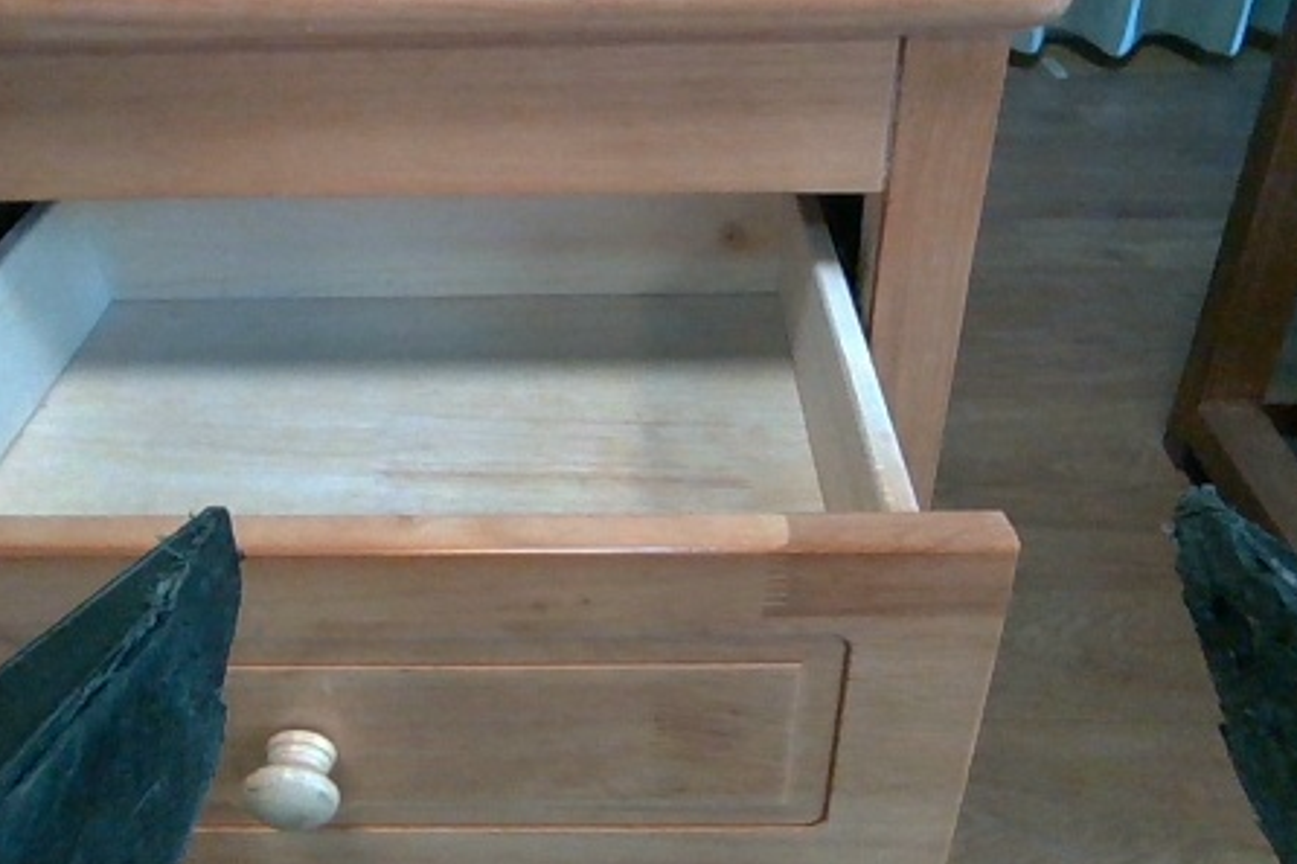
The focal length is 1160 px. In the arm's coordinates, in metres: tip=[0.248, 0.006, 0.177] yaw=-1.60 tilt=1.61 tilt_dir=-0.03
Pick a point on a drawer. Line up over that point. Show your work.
Drawer: pixel (612, 600)
Where the gripper would land: below the picture
Gap right in the picture ≈ -0.009 m
Gap up in the picture ≈ 0.134 m
Picture right, in the arm's axes = (cos(yaw), sin(yaw)) = (cos(-1.60), sin(-1.60)) = (-0.029, -1.000)
Picture up, in the arm's axes = (-sin(yaw), cos(yaw)) = (1.000, -0.029)
Move = gap right × picture right + gap up × picture up = -0.009 × (-0.029, -1.000) + 0.134 × (1.000, -0.029) = (0.134, 0.005) m
New position = tip + move = (0.248, 0.006) + (0.134, 0.005) = (0.382, 0.011) m
Length of the move = √(0.134² + 0.005²) = 0.134 m
Lined up to begin with (within 0.02 m)? 0.134 ≥ 0.02, so no
